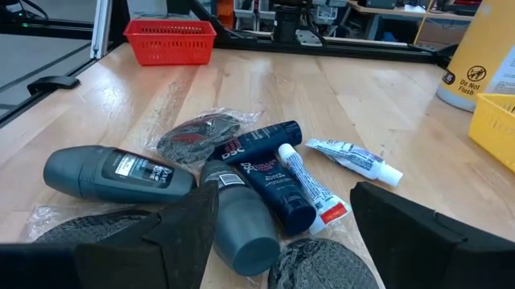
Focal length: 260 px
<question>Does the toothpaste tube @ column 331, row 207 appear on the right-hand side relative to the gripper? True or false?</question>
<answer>true</answer>
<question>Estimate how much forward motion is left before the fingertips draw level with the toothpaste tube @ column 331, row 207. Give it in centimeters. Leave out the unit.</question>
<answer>7.6</answer>
